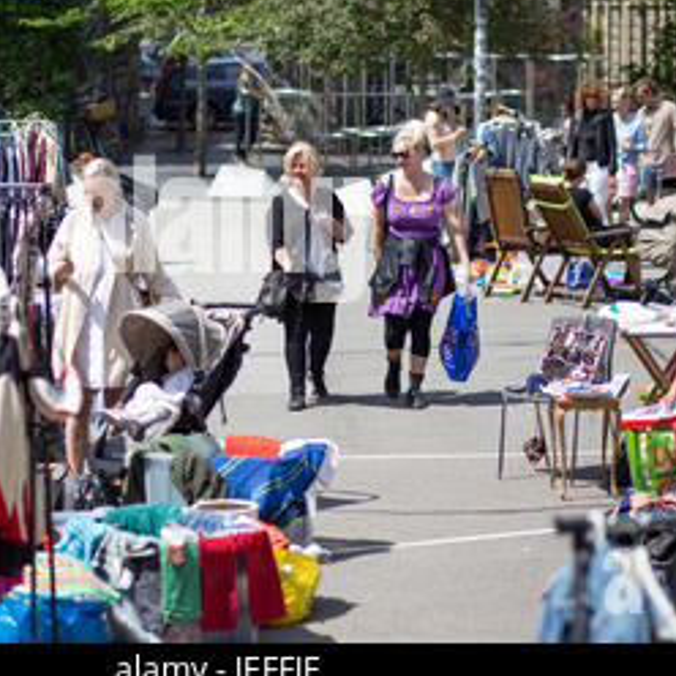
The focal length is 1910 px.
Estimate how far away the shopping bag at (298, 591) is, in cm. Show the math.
Edge pixels: (297, 547), (297, 624)
Actual size ≈ 33.6 cm
Size in pixels = 624 - 547 = 77 px
Distance = focal length · actual size / size in pixels = 1910 · 33.6 / 77 = 833.5 cm
